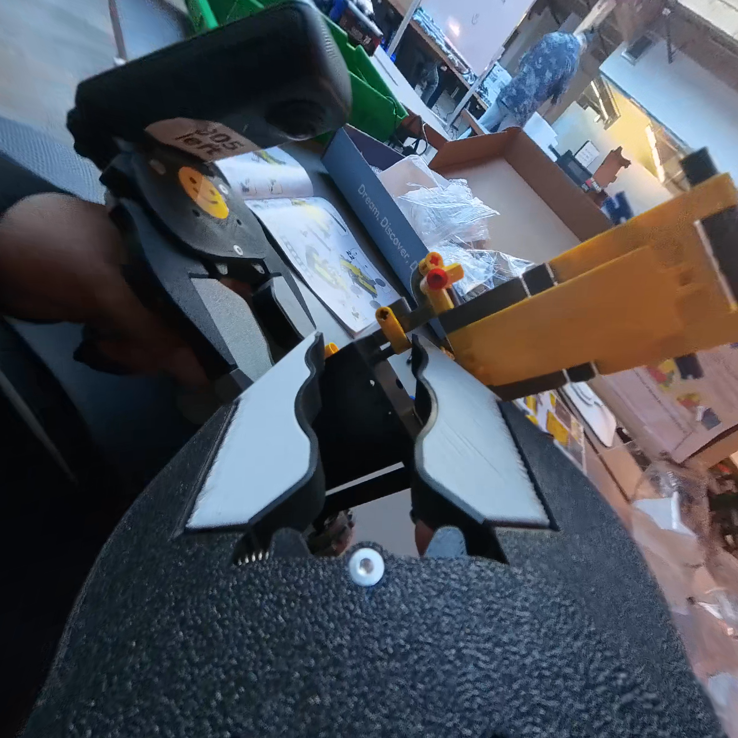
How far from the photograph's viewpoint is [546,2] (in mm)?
4955

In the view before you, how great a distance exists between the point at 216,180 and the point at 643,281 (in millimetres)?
192

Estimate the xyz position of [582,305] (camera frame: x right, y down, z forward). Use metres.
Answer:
(0.068, -0.020, 0.098)

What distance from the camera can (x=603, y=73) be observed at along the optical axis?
4.887 meters

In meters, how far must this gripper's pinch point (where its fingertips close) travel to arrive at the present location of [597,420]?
0.648

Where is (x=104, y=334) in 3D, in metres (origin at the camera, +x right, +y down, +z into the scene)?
(-0.136, -0.018, 0.160)

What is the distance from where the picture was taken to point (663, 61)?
4480mm

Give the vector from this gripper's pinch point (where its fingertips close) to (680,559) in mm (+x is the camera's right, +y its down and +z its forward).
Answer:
(381, 247, 225)

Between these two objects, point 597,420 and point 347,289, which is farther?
point 597,420

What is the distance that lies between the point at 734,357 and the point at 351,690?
715 millimetres

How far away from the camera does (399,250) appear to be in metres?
0.401

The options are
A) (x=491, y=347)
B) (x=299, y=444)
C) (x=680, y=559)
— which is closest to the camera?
(x=299, y=444)

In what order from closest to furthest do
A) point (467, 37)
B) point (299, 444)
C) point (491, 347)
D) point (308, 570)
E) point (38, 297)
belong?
1. point (308, 570)
2. point (299, 444)
3. point (491, 347)
4. point (38, 297)
5. point (467, 37)

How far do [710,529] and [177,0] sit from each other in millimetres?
1074

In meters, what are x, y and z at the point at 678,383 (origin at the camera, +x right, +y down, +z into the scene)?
(0.491, 0.024, 0.492)

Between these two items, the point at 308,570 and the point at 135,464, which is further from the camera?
the point at 135,464

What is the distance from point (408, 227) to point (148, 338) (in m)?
0.327

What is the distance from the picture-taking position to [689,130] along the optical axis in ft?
14.067

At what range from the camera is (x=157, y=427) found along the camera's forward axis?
23.5 cm

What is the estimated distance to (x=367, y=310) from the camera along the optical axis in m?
0.350

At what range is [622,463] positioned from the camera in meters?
0.580

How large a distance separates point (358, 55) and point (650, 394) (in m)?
0.788

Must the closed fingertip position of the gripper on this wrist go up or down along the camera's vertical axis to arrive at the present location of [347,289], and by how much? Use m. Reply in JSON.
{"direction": "up", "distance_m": 0.075}

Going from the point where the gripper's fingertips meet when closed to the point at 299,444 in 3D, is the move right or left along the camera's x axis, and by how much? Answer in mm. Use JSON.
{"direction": "left", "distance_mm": 17}

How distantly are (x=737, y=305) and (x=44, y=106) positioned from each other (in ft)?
5.661

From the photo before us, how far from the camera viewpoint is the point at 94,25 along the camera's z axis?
4.687ft
